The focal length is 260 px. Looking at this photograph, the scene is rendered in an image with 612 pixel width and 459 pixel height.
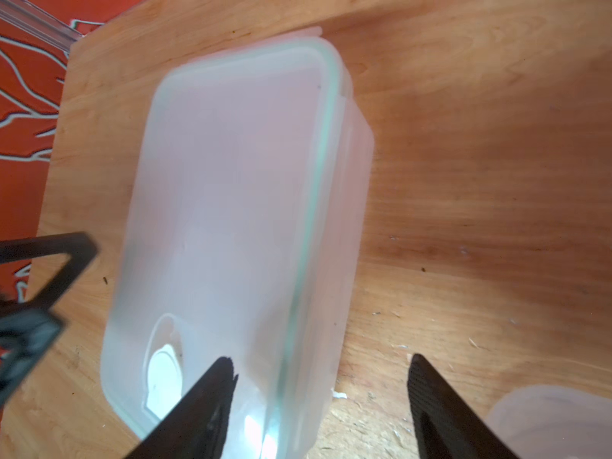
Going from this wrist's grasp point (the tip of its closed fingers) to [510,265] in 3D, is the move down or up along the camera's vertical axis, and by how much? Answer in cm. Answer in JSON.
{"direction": "up", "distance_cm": 3.2}

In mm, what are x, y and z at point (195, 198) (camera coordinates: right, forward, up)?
(-61, 145, 16)

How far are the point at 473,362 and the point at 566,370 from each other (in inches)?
1.41

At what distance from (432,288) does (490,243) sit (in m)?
0.037

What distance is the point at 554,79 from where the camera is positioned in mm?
119

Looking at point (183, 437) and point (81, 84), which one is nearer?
point (183, 437)

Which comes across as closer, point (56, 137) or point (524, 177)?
point (524, 177)

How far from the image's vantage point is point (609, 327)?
10.3cm

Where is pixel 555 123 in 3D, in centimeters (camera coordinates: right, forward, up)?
(12.3, 11.8, 4.8)

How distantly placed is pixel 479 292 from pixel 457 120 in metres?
0.090

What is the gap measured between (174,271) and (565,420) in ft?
0.656

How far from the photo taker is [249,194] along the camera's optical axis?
0.442 feet

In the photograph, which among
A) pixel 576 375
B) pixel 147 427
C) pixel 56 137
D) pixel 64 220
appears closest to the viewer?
pixel 576 375

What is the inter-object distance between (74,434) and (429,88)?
506 mm

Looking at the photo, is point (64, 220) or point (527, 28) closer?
point (527, 28)

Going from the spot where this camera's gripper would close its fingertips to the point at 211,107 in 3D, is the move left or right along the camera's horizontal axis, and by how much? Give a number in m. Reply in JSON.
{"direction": "left", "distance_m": 0.058}

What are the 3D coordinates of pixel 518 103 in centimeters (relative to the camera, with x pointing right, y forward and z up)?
(11.1, 12.6, 6.1)

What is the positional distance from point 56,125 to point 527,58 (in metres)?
0.715

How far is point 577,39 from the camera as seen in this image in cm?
11.6

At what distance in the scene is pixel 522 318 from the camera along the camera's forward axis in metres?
0.118

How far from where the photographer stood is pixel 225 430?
0.090 meters

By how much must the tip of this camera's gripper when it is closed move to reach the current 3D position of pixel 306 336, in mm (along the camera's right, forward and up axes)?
(-6, 21, 4)

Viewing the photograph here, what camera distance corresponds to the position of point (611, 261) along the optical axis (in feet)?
0.341

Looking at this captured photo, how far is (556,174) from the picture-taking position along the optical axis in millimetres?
116

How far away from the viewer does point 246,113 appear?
0.135 meters

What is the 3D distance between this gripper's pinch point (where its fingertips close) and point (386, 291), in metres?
0.073

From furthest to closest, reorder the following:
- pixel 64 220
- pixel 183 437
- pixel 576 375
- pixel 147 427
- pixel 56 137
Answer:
1. pixel 56 137
2. pixel 64 220
3. pixel 147 427
4. pixel 576 375
5. pixel 183 437
